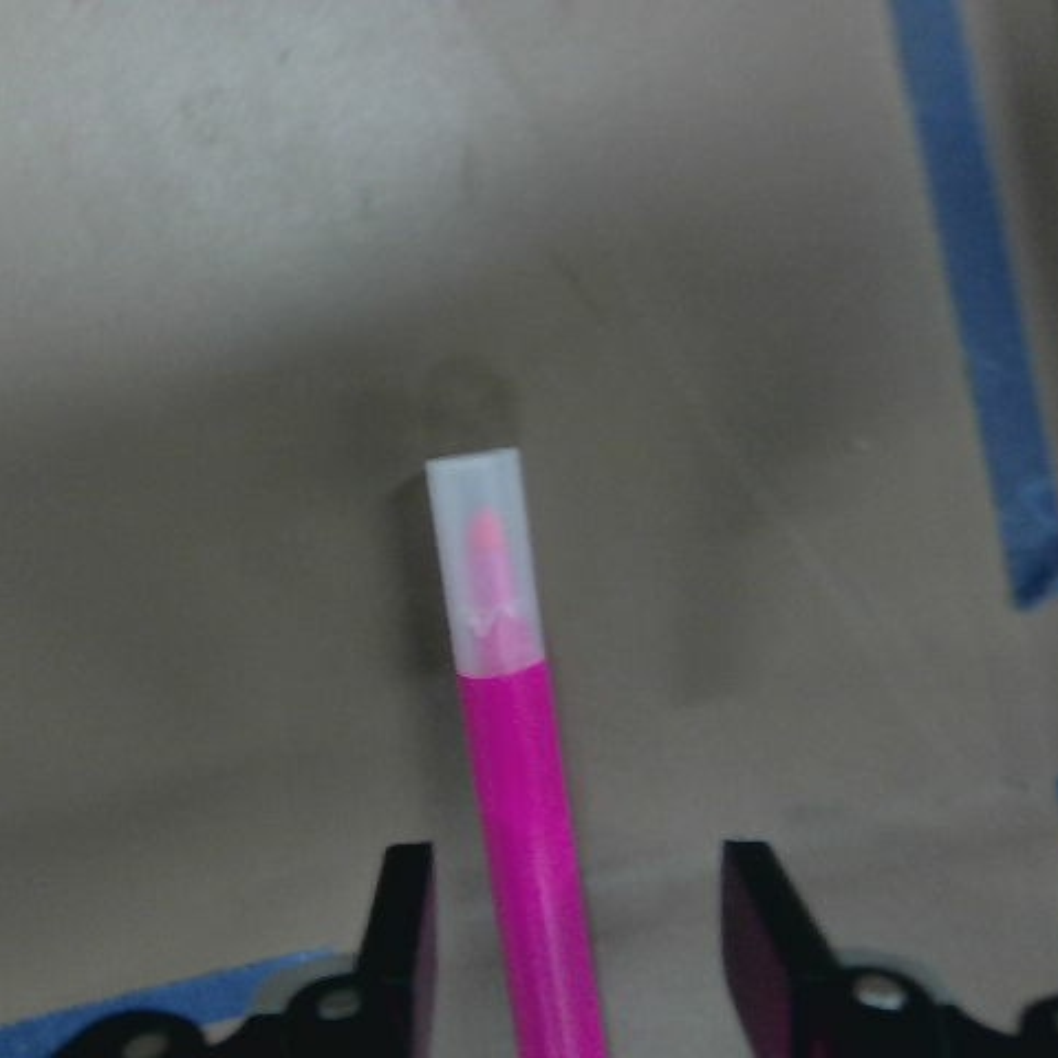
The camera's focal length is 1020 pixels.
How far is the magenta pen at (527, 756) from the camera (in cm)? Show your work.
True size ≈ 1.5 cm
Endpoints: (472, 765), (561, 751)
Size in pixels = sqrt((561 - 472)^2 + (765 - 751)^2) = 90 px
Distance = focal length * true size / size in pixels = 1020 * 1.5 / 90 = 17.0 cm
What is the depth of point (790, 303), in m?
0.166
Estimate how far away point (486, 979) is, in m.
0.190
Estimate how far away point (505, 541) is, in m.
0.168
